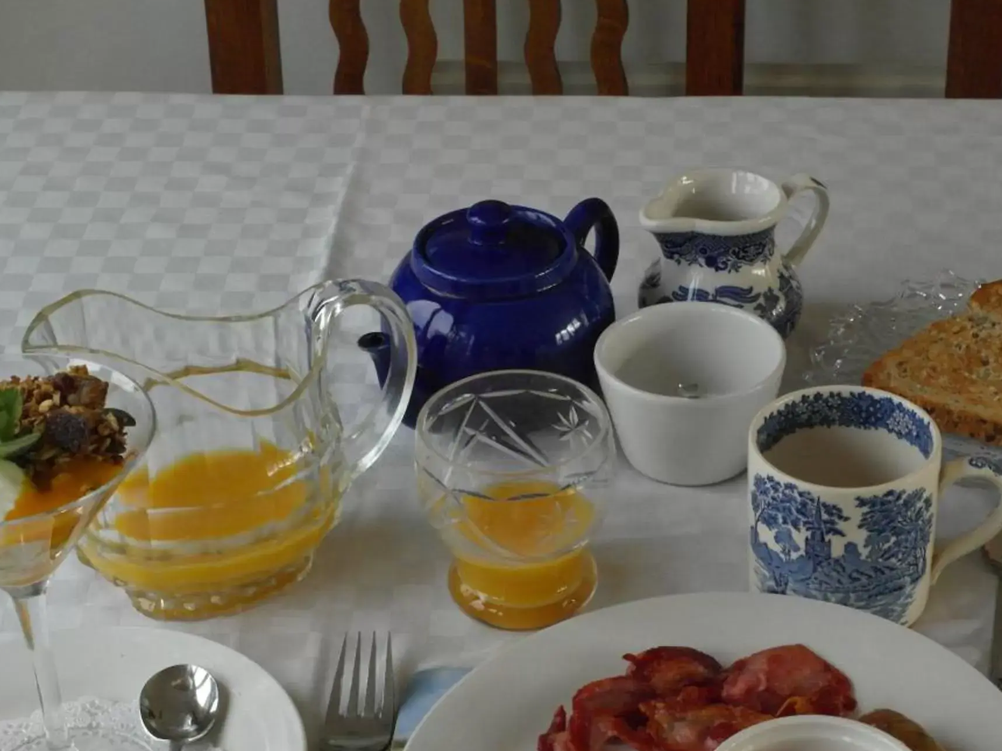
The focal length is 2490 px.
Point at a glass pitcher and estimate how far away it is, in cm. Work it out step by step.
Location: (234, 438)
Edges: (119, 584), (360, 281)
Apparent size = sqrt((360 - 119)^2 + (584 - 281)^2) = 387 px
Real size: about 17.0 cm
Depth = focal length * real size / apparent size = 2490 * 17.0 / 387 = 109.4 cm
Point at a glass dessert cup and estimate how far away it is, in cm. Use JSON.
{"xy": [21, 563], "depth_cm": 91.5}
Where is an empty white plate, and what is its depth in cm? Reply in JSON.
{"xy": [9, 694], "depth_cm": 102.1}
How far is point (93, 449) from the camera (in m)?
0.923
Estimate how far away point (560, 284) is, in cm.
117.1
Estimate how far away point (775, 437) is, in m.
1.069
